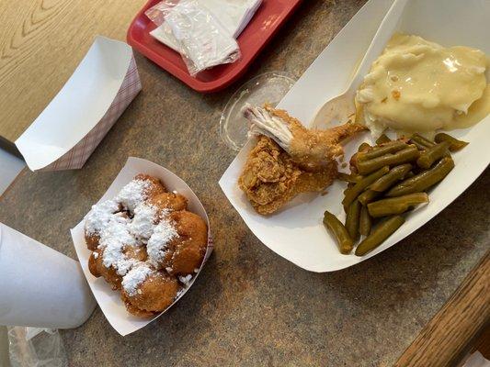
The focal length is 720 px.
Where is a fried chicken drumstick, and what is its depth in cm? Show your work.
Position in the image: (289, 158)
Opposite edges: (240, 186), (357, 124)
Size in pixels = √((357 − 240)² + (186 − 124)²) = 132 px
Physical size ≈ 10.7 cm
Distance = focal length × physical size / size in pixels = 720 × 10.7 / 132 = 58.4 cm
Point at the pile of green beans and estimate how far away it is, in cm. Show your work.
Position in the image: (388, 188)
Opposite edges: (336, 239), (443, 133)
Size in pixels = √((443 − 336)² + (239 − 133)²) = 151 px
Physical size ≈ 11.4 cm
Distance = focal length × physical size / size in pixels = 720 × 11.4 / 151 = 54.4 cm
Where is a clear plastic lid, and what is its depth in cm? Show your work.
Position in the image: (252, 96)
Opposite edges: (222, 138), (282, 72)
Size in pixels = √((282 − 222)² + (138 − 72)²) = 89 px
Physical size ≈ 8.5 cm
Distance = focal length × physical size / size in pixels = 720 × 8.5 / 89 = 68.8 cm
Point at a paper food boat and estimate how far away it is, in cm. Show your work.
Position in the image: (84, 252)
Opposite edges: (108, 320), (161, 166)
Size in pixels = √((161 − 108)² + (320 − 166)²) = 163 px
Physical size ≈ 14.6 cm
Distance = focal length × physical size / size in pixels = 720 × 14.6 / 163 = 64.5 cm
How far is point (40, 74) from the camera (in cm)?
91.4
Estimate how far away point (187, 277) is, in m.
0.607
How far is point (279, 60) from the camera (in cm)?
68.8
